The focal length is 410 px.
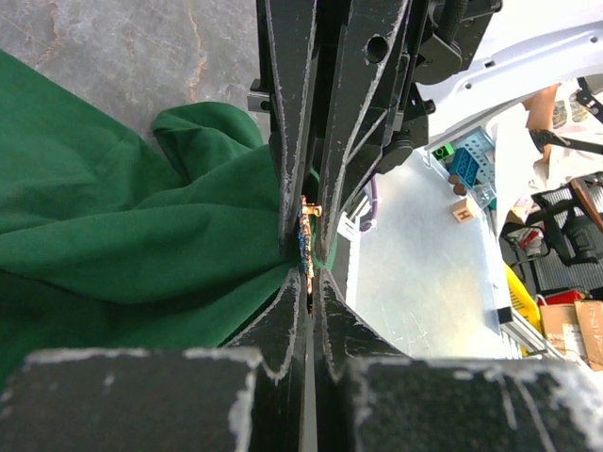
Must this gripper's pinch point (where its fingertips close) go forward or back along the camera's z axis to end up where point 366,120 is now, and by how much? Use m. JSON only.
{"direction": "forward", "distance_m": 0.022}

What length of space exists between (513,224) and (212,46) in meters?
3.760

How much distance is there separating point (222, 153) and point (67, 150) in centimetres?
11.2

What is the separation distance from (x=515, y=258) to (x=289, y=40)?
13.846 ft

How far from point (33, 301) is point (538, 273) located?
14.434 ft

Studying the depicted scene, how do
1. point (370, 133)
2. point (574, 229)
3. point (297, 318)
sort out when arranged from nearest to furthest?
point (297, 318) → point (370, 133) → point (574, 229)

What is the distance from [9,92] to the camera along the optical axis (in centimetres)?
26.4

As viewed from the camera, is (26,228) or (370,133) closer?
(370,133)

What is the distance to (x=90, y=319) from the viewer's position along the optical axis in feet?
0.794

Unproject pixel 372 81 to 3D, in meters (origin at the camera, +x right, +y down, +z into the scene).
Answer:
(0.026, -0.052, 0.146)

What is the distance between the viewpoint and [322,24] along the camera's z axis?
152mm

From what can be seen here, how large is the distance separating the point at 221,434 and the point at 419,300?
0.537 m

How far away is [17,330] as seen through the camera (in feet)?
0.711

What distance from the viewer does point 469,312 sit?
24.93 inches

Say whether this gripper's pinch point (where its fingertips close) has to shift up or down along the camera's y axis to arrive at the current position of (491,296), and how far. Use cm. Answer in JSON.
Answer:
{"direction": "down", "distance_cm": 10.9}

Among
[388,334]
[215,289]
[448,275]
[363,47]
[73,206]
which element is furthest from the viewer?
[448,275]

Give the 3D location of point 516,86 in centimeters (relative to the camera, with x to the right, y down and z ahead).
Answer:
(19.9, -12.9, 36.6)

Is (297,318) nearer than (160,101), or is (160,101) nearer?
(297,318)

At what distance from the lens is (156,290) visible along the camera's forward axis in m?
0.213

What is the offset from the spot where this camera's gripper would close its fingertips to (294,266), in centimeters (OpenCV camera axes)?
(-0.7, -0.3, 1.0)

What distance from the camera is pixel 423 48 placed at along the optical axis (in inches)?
10.01

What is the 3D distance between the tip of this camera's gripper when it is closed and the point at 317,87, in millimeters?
73

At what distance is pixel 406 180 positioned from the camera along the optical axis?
0.662 meters

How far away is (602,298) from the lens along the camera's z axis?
3.527 metres

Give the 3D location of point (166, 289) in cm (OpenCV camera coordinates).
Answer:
(-6.9, 3.3, 21.1)

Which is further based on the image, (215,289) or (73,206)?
(73,206)

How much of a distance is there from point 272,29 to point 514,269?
13.434 ft
